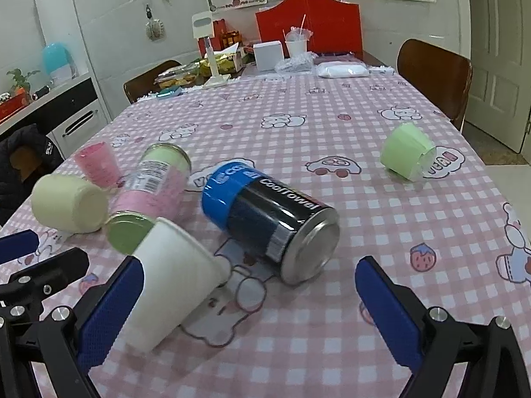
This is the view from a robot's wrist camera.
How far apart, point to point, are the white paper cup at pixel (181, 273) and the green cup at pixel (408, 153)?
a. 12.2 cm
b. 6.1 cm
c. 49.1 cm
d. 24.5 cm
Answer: d
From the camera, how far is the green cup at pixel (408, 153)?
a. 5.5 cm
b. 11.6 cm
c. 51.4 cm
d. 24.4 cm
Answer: d
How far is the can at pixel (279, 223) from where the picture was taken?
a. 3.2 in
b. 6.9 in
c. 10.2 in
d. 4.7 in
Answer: b
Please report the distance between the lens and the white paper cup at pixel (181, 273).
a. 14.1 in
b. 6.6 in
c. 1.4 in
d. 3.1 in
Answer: b
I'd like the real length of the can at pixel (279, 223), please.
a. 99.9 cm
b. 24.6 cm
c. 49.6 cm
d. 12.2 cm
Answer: d
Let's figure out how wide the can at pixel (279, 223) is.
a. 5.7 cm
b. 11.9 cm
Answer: a
